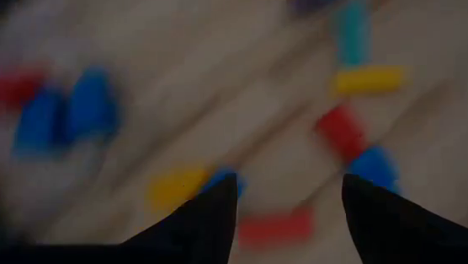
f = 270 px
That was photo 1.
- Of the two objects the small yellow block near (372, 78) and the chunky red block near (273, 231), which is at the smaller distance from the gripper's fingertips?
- the chunky red block
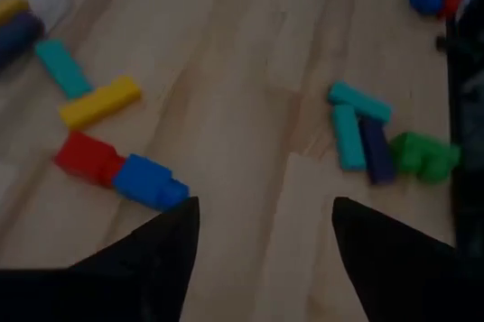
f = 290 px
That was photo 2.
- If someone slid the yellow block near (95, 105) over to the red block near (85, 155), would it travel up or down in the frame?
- down
